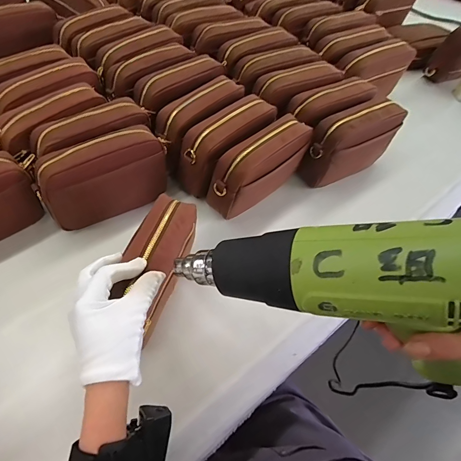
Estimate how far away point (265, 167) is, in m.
0.497
